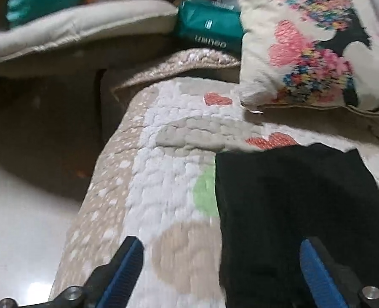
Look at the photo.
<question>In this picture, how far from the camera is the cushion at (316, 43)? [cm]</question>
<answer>~34.3 cm</answer>
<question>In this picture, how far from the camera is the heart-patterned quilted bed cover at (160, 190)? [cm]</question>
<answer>~26.6 cm</answer>
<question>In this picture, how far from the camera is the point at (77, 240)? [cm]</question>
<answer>~24.6 cm</answer>
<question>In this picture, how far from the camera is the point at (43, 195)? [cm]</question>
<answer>~61.3 cm</answer>
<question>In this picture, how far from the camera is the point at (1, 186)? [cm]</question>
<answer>~60.3 cm</answer>
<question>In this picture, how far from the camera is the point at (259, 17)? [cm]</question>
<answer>~37.9 cm</answer>
